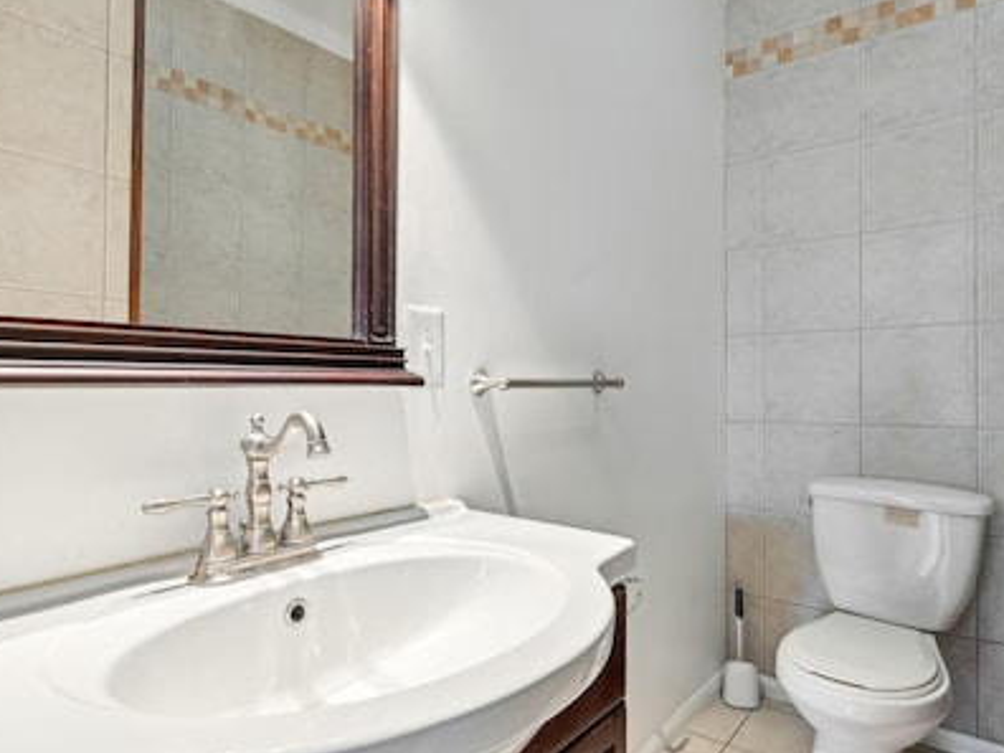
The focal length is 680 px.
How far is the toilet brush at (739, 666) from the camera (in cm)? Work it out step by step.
Edges: (741, 582), (741, 709)
True span across the view: about 39.3 cm
Span in pixels = 709 - 582 = 127 px
Distance from the camera = focal length * true span / span in pixels = 680 * 39.3 / 127 = 210.4 cm
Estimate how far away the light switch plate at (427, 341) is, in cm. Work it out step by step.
Edges: (427, 304), (429, 387)
True span across the view: about 14.7 cm
Span in pixels = sqrt((429 - 427)^2 + (387 - 304)^2) = 83 px
Distance from the camera = focal length * true span / span in pixels = 680 * 14.7 / 83 = 120.4 cm
